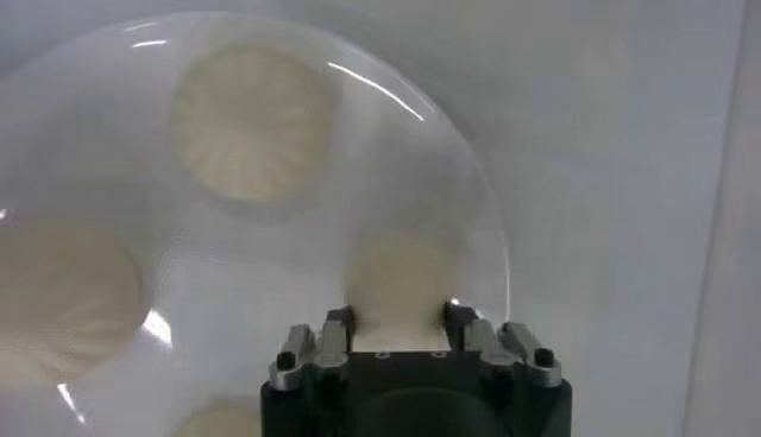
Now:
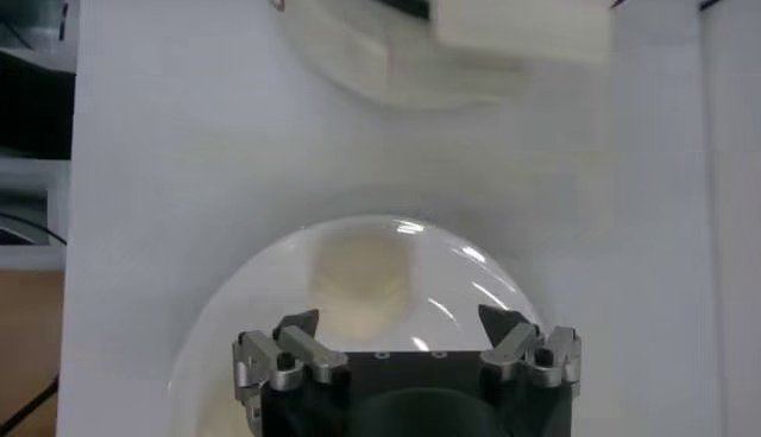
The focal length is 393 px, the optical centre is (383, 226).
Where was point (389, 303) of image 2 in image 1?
[296, 162]
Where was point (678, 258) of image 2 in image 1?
[677, 186]
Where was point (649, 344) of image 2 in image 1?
[625, 284]
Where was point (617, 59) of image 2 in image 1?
out of view
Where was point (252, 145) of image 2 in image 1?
out of view
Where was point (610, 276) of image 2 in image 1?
[595, 190]
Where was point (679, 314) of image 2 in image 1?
[665, 254]
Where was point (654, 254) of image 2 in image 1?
[651, 175]
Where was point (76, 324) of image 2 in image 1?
out of view
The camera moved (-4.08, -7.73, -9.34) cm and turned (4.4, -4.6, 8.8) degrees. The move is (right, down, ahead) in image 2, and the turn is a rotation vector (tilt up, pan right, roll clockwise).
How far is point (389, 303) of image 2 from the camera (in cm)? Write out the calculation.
Match in image 1: (296, 162)
Lens distortion: small
With the camera's turn undone = (296, 162) rotated by (-4.4, 4.6, -8.8) degrees = (323, 205)
Parallax in y = 205 − 303 = -98 px
Pixels from centre = 205 − 226 = -21 px
Depth = (focal length × move down − pixels from centre × move ahead) / parallax = (393 × (-7.73) − (-21) × (-9.34)) / (-98) = (-3037.89 − 196.14) / (-98) = -3234.03 / (-98) = 33.0 cm
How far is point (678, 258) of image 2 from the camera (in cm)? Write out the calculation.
Match in image 1: (677, 186)
Lens distortion: small
With the camera's turn undone = (677, 186) rotated by (-4.4, 4.6, -8.8) degrees = (718, 165)
Parallax in y = 165 − 258 = -93 px
Pixels from centre = 165 − 226 = -61 px
Depth = (focal length × move down − pixels from centre × move ahead) / parallax = (393 × (-7.73) − (-61) × (-9.34)) / (-93) = (-3037.89 − 569.74) / (-93) = -3607.63 / (-93) = 38.8 cm
